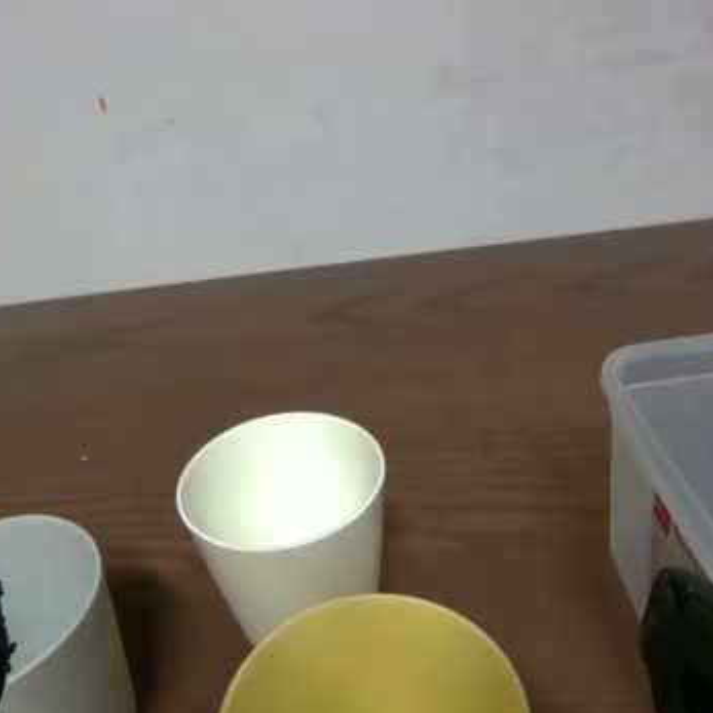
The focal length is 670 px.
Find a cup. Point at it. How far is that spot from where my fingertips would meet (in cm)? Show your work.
Where the fingertips would meet: pixel (304, 607), depth ≈ 9.5 cm
Cup: pixel (280, 485), depth ≈ 29.4 cm
Forward = object depth - fingertip depth = 29.4 - 9.5 = 19.9 cm
Right of the fingertips ≈ -1.3 cm
Down from the fingertips ≈ 1.7 cm
Distance = √(forward² + right² + down²) = √(19.9² + (-1.3)² + 1.7²) = 20.0 cm
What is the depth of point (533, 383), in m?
0.417
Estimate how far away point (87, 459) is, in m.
0.420
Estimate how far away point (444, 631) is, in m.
0.187
